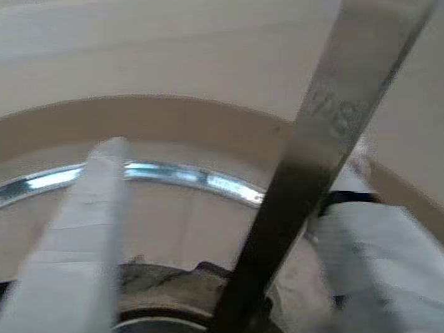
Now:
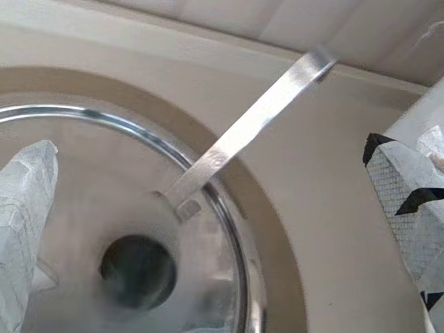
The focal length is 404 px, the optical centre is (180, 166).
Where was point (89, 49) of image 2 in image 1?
[83, 63]
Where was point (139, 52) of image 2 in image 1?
[160, 40]
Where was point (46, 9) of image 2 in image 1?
[1, 25]
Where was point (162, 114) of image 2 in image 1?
[217, 129]
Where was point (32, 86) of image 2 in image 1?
out of view
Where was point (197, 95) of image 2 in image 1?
[270, 77]
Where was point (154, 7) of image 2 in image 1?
out of view
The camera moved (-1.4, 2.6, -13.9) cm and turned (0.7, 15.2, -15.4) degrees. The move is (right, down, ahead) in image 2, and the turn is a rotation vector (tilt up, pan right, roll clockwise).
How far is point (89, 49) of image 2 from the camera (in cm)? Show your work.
Match in image 1: (83, 63)
Lens distortion: small
Without the rotation = (83, 63) rotated by (-0.7, -15.2, 15.4) degrees = (-4, 19)
Disparity in x = -4 - 89 = -93 px
Pixels from centre = -4 - 180 = -184 px
Depth = (focal length * move right - pixels from centre * move ahead) / disparity = (404 * (-1.4) - (-184) * (-13.9)) / (-93) = (-565.6 - 2557.6) / (-93) = -3123.2 / (-93) = 33.6 cm
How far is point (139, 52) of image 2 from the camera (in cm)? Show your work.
Match in image 1: (160, 40)
Lens distortion: small
Without the rotation = (160, 40) rotated by (-0.7, -15.2, 15.4) degrees = (86, 25)
Disparity in x = 86 - 139 = -53 px
Pixels from centre = 86 - 180 = -94 px
Depth = (focal length * move right - pixels from centre * move ahead) / disparity = (404 * (-1.4) - (-94) * (-13.9)) / (-53) = (-565.6 - 1306.6) / (-53) = -1872.2 / (-53) = 35.3 cm
